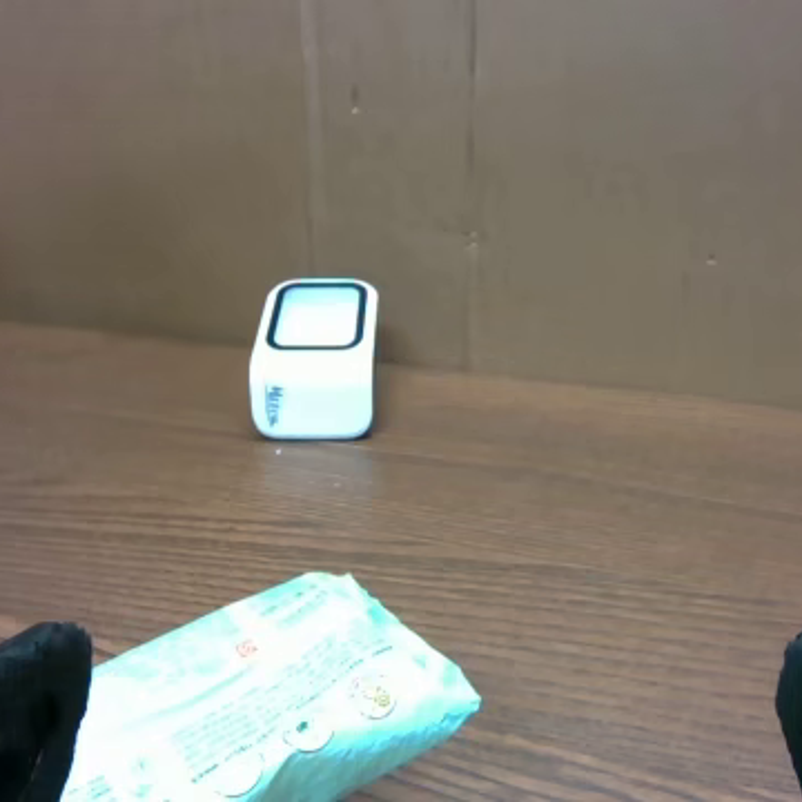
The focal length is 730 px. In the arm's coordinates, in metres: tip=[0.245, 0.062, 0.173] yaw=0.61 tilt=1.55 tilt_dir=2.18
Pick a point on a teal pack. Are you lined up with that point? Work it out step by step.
Teal pack: at (281, 700)
Where the gripper would land if lowered straight down: below the image
Error right in the image ≈ -0.041 m
Error up in the image ≈ 0.063 m
Image right, in the arm's axes = (cos(yaw), sin(yaw)) = (cos(0.61), sin(0.61)) = (0.820, 0.573)
Image up, in the arm's axes = (-sin(yaw), cos(yaw)) = (-0.573, 0.820)
Move = error right × image right + error up × image up = -0.041 × (0.820, 0.573) + 0.063 × (-0.573, 0.820) = (-0.070, 0.028) m
Goal = tip + move = (0.245, 0.062) + (-0.070, 0.028) = (0.175, 0.090) m
Length of the move = √((-0.070)² + 0.028²) = 0.075 m
Lined up (within 0.02 m)? 0.075 ≥ 0.02, so no
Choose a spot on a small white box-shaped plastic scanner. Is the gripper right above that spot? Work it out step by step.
Small white box-shaped plastic scanner: at (313, 357)
Where the gripper would land if lowered straight down: below the image
Error right in the image ≈ -0.093 m
Error up in the image ≈ 0.412 m
Image right, in the arm's axes = (cos(yaw), sin(yaw)) = (cos(0.61), sin(0.61)) = (0.820, 0.573)
Image up, in the arm's axes = (-sin(yaw), cos(yaw)) = (-0.573, 0.820)
Move = error right × image right + error up × image up = -0.093 × (0.820, 0.573) + 0.412 × (-0.573, 0.820) = (-0.312, 0.285) m
Goal = tip + move = (0.245, 0.062) + (-0.312, 0.285) = (-0.067, 0.347) m
Length of the move = √((-0.312)² + 0.285²) = 0.423 m
Lined up (within 0.02 m)? 0.423 ≥ 0.02, so no
